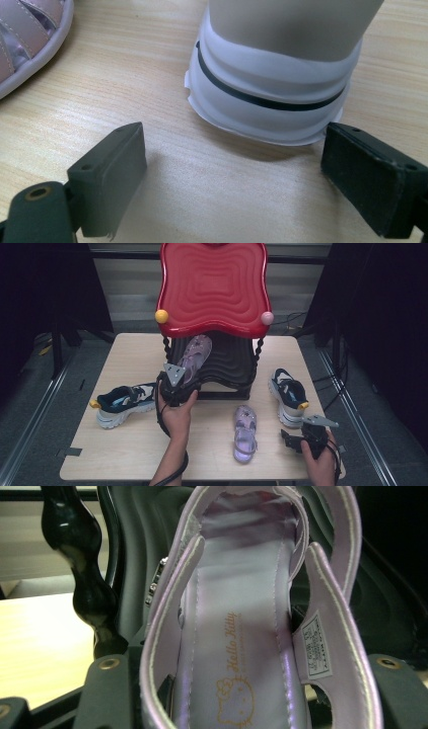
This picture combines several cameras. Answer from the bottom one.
**How much distance separates the camera from the sandal at (242, 638) (mm)? No need to be exact. Number only.**
85

**Can you tell if the spot at pixel (132, 506) is more than 160 millimeters away from the camera?**
Yes

**What depth would a depth sensor at the camera report for the spot at pixel (113, 663) (mm)? No need to be exact. Number only.**
64

**How far into the scene is the spot at pixel (227, 605), counting from the camera (mm)? No need to be exact. Number only.**
92

**In terms of depth, which comes first from the camera: the spot at pixel (124, 635) or the spot at pixel (271, 525)?**
spot at pixel (271, 525)

**Depth reading at the spot at pixel (129, 673) (mm)? No need to be exact. Number only.**
62

**Could you estimate how far the spot at pixel (282, 544) is from the camera (mm)? No need to be exact. Number only.**
101

**Calculate the distance from the spot at pixel (129, 673) to the spot at pixel (124, 635). Give it in mm. No need to be exact. Number only.**
96

